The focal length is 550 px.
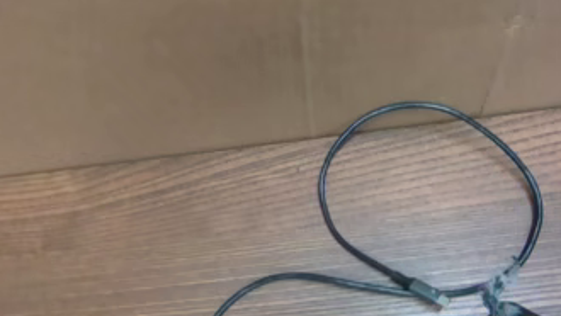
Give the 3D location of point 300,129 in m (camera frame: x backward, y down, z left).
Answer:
(-0.494, -0.025, -0.016)

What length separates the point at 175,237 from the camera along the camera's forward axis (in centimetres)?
48.1

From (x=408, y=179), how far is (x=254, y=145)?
5.44 inches

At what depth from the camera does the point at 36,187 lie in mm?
517

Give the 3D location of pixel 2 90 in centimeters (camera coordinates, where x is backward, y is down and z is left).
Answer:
(-40.2, -5.1, 21.4)

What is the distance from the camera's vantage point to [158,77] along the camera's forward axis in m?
0.408

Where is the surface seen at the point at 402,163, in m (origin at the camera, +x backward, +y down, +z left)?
(-0.487, 0.005, -0.102)

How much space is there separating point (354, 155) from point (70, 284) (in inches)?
10.77

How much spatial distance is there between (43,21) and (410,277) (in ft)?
1.078

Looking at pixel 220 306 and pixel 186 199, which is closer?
pixel 220 306

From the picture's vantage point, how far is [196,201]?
494 millimetres

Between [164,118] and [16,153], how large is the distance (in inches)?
6.02

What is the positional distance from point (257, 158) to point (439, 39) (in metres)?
0.189

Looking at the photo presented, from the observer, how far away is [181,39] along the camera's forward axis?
373 mm

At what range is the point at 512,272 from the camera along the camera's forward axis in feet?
1.439

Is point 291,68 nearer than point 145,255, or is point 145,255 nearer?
point 291,68

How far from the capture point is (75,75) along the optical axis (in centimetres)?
39.6

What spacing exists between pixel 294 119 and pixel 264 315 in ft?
0.534

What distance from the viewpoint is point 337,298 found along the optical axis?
0.444 meters

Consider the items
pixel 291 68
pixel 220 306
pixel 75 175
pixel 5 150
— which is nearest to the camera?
pixel 291 68

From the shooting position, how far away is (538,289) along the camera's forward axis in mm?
432

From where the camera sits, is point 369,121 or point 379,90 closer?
point 379,90

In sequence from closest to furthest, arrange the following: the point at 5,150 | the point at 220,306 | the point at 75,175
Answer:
the point at 220,306
the point at 5,150
the point at 75,175
